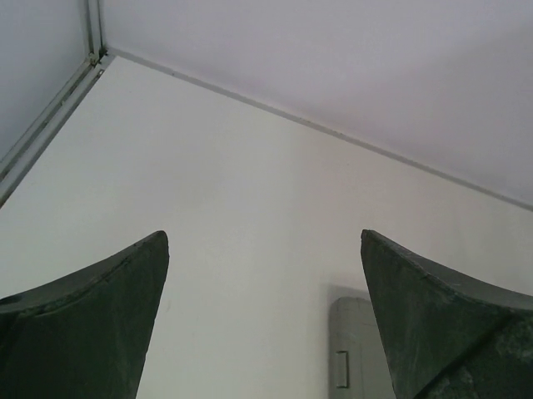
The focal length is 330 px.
Next, the distance between the spot at (91,99) and the spot at (454,239). [cm] Digits only.
75.4
Any idea how far the spot at (210,137) is from the case at (354,349) in cm? Digits only.
42.3
How far do you reckon the spot at (2,156) is from the spot at (190,380) in cm? Digits only.
41.6
Please report the distance between the lens and the case at (354,349). [cm] Digits only.
42.8
Could you figure out which of the spot at (454,239) and the spot at (402,17) is farther away?
spot at (454,239)
depth of the spot at (91,99)
[cm] Digits only.
55.8
Which is closer to where the photo was taken from, the spot at (2,156) or the spot at (226,103)?
spot at (2,156)
